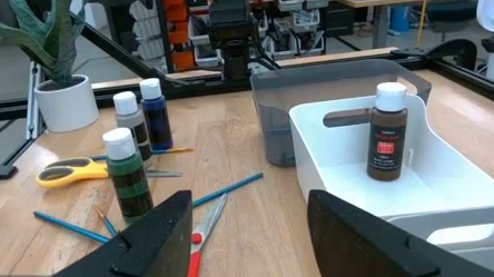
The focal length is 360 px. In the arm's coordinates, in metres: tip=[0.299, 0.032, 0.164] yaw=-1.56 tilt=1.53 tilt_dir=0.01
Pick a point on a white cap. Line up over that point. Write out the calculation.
White cap: at (392, 90)
Where the gripper would land: below the image
Offset right in the image ≈ 0.158 m
Offset up in the image ≈ 0.240 m
Image right, in the arm's axes = (cos(yaw), sin(yaw)) = (cos(-1.56), sin(-1.56)) = (0.011, -1.000)
Image up, in the arm's axes = (-sin(yaw), cos(yaw)) = (1.000, 0.011)
Move = offset right · image right + offset up · image up = 0.158 · (0.011, -1.000) + 0.240 · (1.000, 0.011) = (0.242, -0.155) m
New position = tip + move = (0.299, 0.032) + (0.242, -0.155) = (0.541, -0.123) m
Length of the move = √(0.242² + (-0.155)²) = 0.287 m
Lined up already (within 0.02 m)? 0.287 ≥ 0.02, so no
